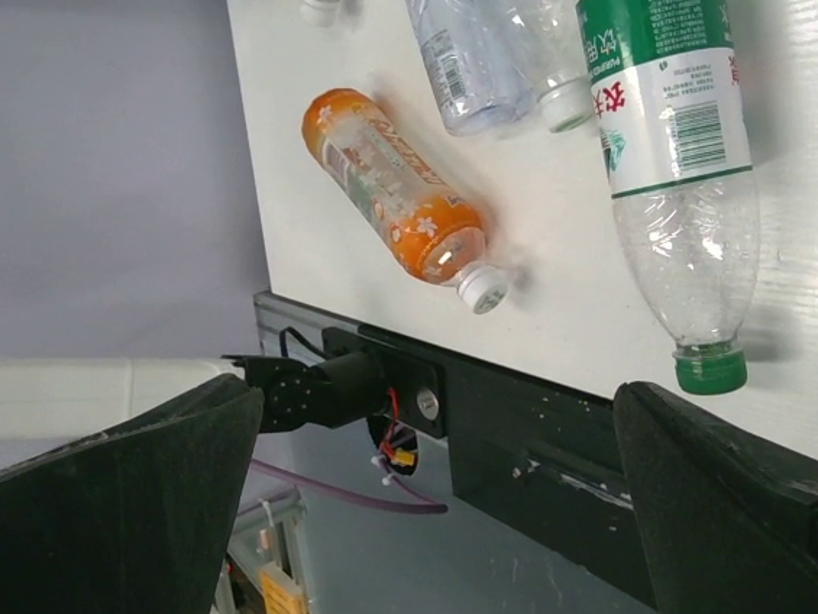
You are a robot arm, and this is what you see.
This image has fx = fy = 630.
> A cursor meant for the orange bottle at pixel (397, 197) was placed on the green-cap bottle at pixel (671, 152) by mistake. Which direction, as seen in this photo, corrects it: right or left?
Left.
> With equal real widths, which would appear wider in the image: the green-cap bottle at pixel (671, 152) or the orange bottle at pixel (397, 197)?
The green-cap bottle.
> Interpolating halfway from the green-cap bottle at pixel (671, 152) toward the orange bottle at pixel (397, 197), is the new point to the left or right of where you started?
Left.
